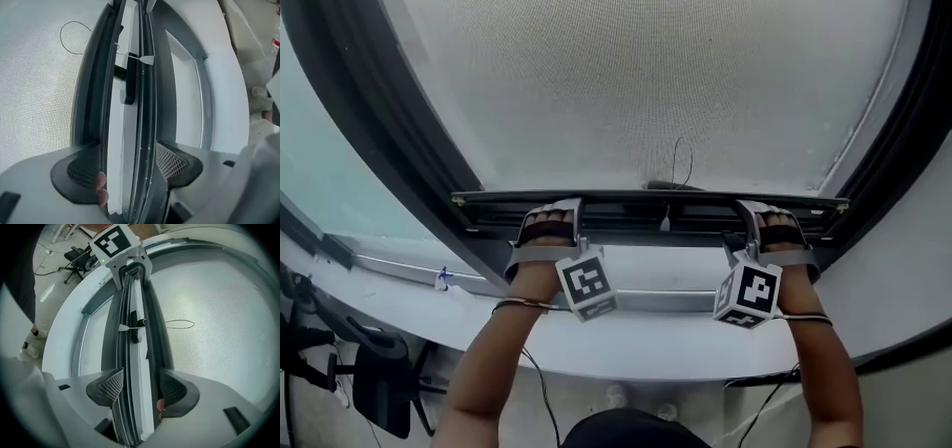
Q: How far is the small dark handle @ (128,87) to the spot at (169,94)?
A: 85 millimetres.
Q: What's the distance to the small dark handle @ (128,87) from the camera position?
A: 149 millimetres.
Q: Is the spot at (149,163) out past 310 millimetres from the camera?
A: Nope.
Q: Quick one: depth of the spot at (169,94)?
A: 168 millimetres.
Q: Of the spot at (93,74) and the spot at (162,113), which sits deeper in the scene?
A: The spot at (162,113).
